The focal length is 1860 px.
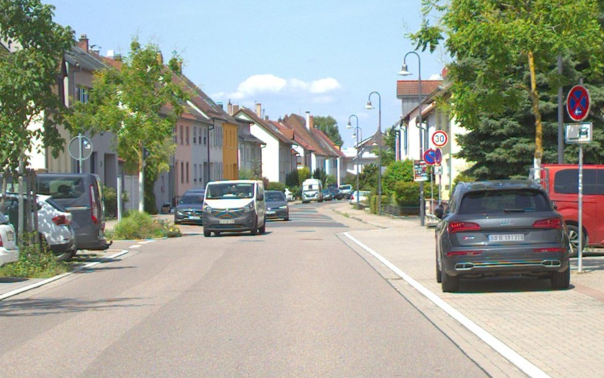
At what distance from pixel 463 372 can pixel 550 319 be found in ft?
20.5

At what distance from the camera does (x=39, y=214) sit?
1422 inches

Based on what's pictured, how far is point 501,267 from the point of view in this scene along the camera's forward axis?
26.7m

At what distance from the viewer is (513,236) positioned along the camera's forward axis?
1056 inches

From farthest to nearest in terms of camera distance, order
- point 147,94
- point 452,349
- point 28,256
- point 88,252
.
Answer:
1. point 147,94
2. point 88,252
3. point 28,256
4. point 452,349

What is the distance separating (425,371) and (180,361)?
7.51 ft

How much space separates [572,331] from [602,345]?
1620 mm

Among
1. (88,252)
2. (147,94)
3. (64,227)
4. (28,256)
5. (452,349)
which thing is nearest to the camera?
(452,349)

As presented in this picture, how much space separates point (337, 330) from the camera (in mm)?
20321

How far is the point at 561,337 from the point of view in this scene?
62.9 ft

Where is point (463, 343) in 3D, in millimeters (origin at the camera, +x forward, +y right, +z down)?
(18722, 1631, 1549)

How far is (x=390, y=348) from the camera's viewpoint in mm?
18042

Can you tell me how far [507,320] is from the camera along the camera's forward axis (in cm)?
2187

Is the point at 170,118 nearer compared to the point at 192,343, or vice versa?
the point at 192,343

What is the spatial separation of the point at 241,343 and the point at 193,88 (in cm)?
4713

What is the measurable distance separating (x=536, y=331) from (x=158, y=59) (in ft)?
152

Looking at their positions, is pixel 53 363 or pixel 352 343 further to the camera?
pixel 352 343

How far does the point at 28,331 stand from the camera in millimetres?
20534

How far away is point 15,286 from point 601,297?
1020 centimetres

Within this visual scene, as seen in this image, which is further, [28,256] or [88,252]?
[88,252]

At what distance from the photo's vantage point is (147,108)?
212 feet

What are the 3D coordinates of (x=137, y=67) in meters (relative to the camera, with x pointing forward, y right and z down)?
(66.07, -5.80, -4.27)

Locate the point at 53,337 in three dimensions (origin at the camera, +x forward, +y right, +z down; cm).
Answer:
(1958, -261, 155)
